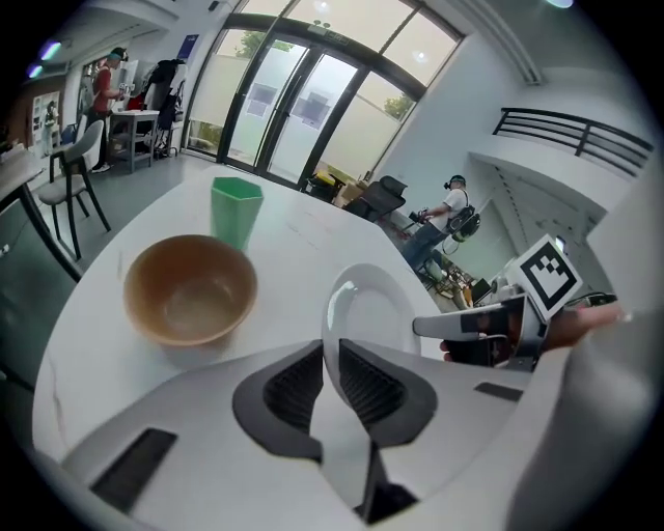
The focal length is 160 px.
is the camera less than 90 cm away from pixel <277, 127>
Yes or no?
no

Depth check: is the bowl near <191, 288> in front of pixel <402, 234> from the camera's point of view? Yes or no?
yes

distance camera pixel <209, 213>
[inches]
9.4 in

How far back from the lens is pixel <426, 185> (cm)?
225.4 cm

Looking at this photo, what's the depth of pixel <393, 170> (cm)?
215.6 cm

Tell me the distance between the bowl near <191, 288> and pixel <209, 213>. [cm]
17.7 cm

